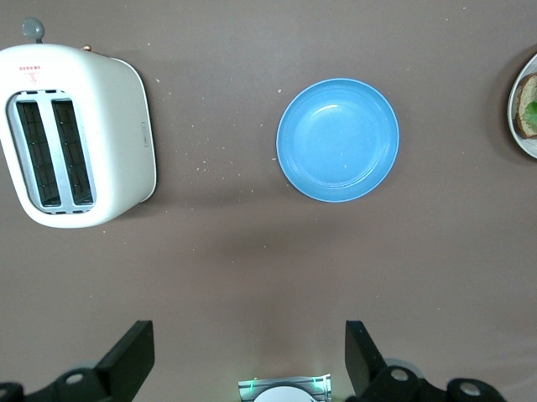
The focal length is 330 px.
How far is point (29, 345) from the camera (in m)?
0.658
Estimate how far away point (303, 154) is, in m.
0.546
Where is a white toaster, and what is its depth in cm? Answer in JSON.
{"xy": [77, 138], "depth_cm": 42.2}
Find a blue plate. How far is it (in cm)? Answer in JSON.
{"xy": [338, 130], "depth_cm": 53.6}
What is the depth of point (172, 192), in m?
0.570
